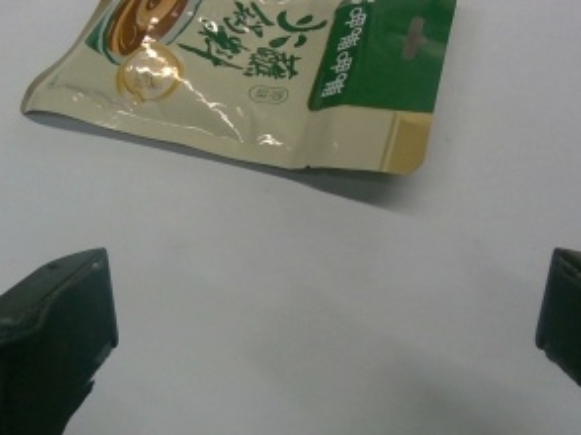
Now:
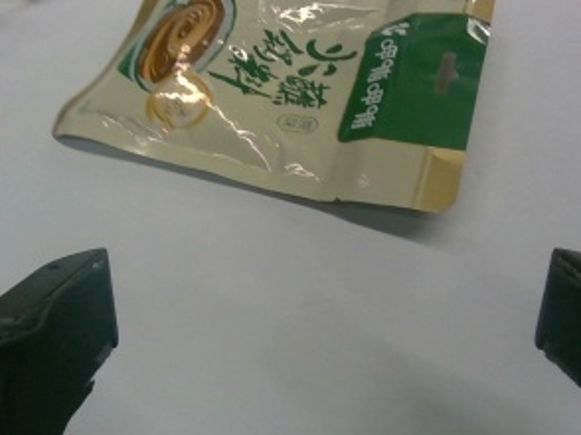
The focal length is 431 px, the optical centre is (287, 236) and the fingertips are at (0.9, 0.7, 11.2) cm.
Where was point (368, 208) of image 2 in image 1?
[338, 174]
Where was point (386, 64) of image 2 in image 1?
[355, 32]
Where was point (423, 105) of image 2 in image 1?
[392, 71]
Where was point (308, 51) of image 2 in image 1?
[279, 22]
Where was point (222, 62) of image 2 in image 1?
[192, 34]
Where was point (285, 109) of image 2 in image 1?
[256, 81]
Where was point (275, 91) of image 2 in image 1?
[247, 63]
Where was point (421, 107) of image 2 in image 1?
[390, 73]
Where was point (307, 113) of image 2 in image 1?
[278, 84]
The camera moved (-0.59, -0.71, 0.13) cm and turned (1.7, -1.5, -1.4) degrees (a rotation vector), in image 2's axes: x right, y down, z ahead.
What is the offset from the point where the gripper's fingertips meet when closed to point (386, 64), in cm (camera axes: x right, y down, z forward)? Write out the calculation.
In image 1: (355, 32)
Lens distortion: small
With the camera's turn undone = (355, 32) rotated by (-1.7, 1.5, 1.4) degrees = (370, 48)
Shift in x = 370 − 386 = -16 px
Pixels from centre = 370 − 287 = 83 px
Depth = (focal length × move right − pixels from centre × move ahead) / shift = (431 × (-0.59) − 83 × 0.13) / (-16) = (-254.29 − 10.79) / (-16) = -265.08 / (-16) = 16.6 cm
Right of the camera = (x − centre x) × depth / focal length = (386 − 287) × 16.6 / 431 = 3.8 cm
Down from the camera = (y − centre y) × depth / focal length = (64 − 236) × 16.6 / 431 = -6.6 cm
Offset = (right, down, depth) − fingertips = (3.8, -6.6, 16.6) − (0.9, 0.7, 11.2) = (2.9, -7.3, 5.4) cm
Would closing now pinch that exact spot? no
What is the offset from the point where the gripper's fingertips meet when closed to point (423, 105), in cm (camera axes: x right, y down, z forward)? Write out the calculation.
In image 1: (392, 71)
Lens distortion: small
With the camera's turn undone = (392, 71) rotated by (-1.7, 1.5, 1.4) degrees = (407, 87)
Shift in y = 87 − 105 = -18 px
Pixels from centre = 87 − 236 = -149 px
Depth = (focal length × move down − pixels from centre × move ahead) / shift = (431 × (-0.71) − (-149) × 0.13) / (-18) = (-306.01 − (-19.37)) / (-18) = -286.64 / (-18) = 15.9 cm
Right of the camera = (x − centre x) × depth / focal length = (423 − 287) × 15.9 / 431 = 5.0 cm
Down from the camera = (y − centre y) × depth / focal length = (105 − 236) × 15.9 / 431 = -4.8 cm
Offset = (right, down, depth) − fingertips = (5.0, -4.8, 15.9) − (0.9, 0.7, 11.2) = (4.1, -5.5, 4.7) cm
Would closing now pinch that exact spot? no
